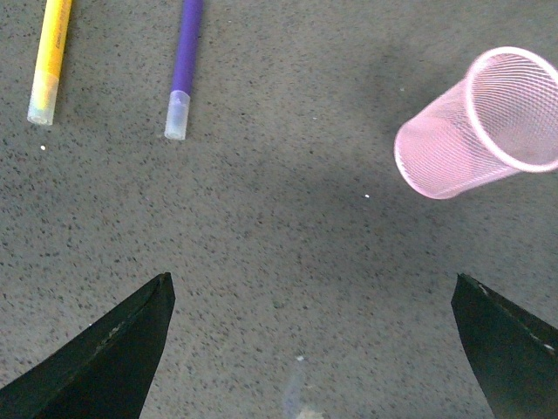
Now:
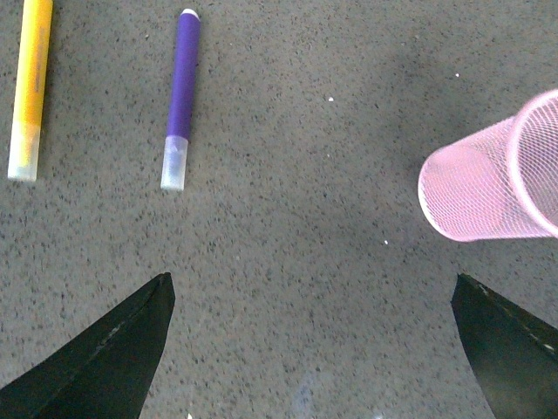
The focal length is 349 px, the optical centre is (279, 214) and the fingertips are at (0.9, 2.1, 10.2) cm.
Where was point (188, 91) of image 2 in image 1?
[191, 53]
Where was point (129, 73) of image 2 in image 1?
[139, 40]
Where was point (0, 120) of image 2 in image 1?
[22, 74]
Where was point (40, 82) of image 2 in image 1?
[61, 41]
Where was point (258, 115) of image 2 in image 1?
[252, 81]
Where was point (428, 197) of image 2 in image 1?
[404, 157]
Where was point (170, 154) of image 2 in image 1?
[174, 105]
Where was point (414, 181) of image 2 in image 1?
[391, 144]
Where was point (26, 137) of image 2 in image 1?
[46, 84]
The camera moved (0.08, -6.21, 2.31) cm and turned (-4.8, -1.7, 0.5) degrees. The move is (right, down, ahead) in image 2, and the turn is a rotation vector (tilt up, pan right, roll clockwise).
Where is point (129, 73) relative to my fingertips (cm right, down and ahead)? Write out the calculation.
In image 1: (139, 40)
Lens distortion: small
Without the rotation = (139, 40) rotated by (4.8, 1.7, -0.5) degrees = (143, 5)
Shift in y = 5 - 73 = -68 px
Pixels from centre = 5 - 214 = -209 px
Depth = (focal length * move down - pixels from centre * move ahead) / shift = (349 * (-6.21) - (-209) * 2.31) / (-68) = (-2167.29 - (-482.79)) / (-68) = -1684.5 / (-68) = 24.8 cm
Right of the camera = (x - centre x) * depth / focal length = (129 - 279) * 24.8 / 349 = -10.7 cm
Down from the camera = (y - centre y) * depth / focal length = (73 - 214) * 24.8 / 349 = -10.0 cm
Offset = (right, down, depth) - fingertips = (-10.7, -10.0, 24.8) - (0.9, 2.1, 10.2) = (-11.6, -12.1, 14.6) cm
Is that point where the fingertips would close? no
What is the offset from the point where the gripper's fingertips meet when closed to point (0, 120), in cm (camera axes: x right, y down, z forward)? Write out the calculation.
In image 1: (22, 74)
Lens distortion: small
Without the rotation = (22, 74) rotated by (4.8, 1.7, -0.5) degrees = (27, 45)
Shift in y = 45 - 120 = -75 px
Pixels from centre = 45 - 214 = -169 px
Depth = (focal length * move down - pixels from centre * move ahead) / shift = (349 * (-6.21) - (-169) * 2.31) / (-75) = (-2167.29 - (-390.39)) / (-75) = -1776.9 / (-75) = 23.7 cm
Right of the camera: about -19.2 cm
Down from the camera: about -6.4 cm
Offset = (right, down, depth) - fingertips = (-19.2, -6.4, 23.7) - (0.9, 2.1, 10.2) = (-20.1, -8.5, 13.5) cm
Is that point where the fingertips would close? no
